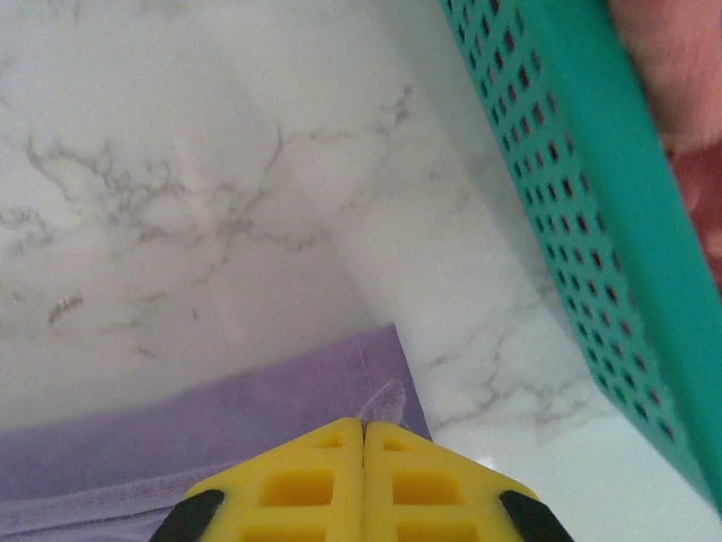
Prompt: Distance of the point at (89, 174) from the lens? In centimetres, please.
Response: 17 cm

Prompt: how far is the point at (425, 143) from the point at (606, 422) in real life
In centimetres, please.
Response: 14 cm

Prompt: camera to the point at (425, 143) distance pls
In centimetres, please.
Response: 18 cm

Prompt: Which object has the greater depth, the point at (551, 120) or the point at (646, 233)?
Response: The point at (551, 120)

Prompt: For this image, determine the depth of the point at (63, 103). In centimetres, please.
Response: 16 cm

